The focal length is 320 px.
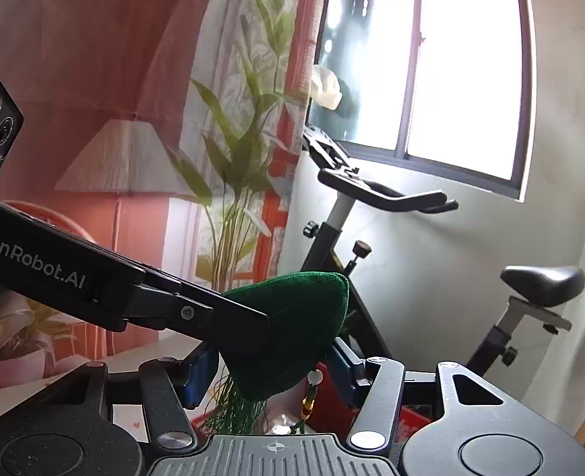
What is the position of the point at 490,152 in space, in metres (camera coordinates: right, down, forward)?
(0.776, -0.347, 1.084)

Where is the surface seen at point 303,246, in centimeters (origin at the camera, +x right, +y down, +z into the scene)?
(4.4, 3.3, 132.1)

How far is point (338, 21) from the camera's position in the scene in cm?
140.7

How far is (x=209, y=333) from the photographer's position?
0.336ft

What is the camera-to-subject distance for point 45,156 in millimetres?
361

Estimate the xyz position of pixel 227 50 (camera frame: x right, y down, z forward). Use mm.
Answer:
(-125, -386, 581)

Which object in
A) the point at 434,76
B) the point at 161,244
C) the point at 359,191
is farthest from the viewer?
the point at 434,76

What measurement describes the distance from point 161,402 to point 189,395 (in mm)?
21

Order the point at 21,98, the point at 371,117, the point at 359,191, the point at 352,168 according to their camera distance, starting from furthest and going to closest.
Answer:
1. the point at 371,117
2. the point at 352,168
3. the point at 359,191
4. the point at 21,98

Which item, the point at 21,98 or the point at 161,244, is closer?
the point at 21,98

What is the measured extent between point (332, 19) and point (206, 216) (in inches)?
53.94

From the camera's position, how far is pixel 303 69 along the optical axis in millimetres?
795

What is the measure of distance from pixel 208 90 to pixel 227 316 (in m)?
0.580

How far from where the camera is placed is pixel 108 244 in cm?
49.2

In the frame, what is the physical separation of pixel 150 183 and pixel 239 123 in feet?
0.802

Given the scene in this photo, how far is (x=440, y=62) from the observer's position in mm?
1143

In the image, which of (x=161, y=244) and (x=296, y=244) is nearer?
(x=161, y=244)

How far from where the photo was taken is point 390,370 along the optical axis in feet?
0.289

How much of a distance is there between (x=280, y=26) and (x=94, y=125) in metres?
0.511

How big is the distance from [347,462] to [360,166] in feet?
4.078

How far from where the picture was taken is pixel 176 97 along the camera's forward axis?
1.717ft

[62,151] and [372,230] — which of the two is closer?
[62,151]

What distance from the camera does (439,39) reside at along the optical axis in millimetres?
1128
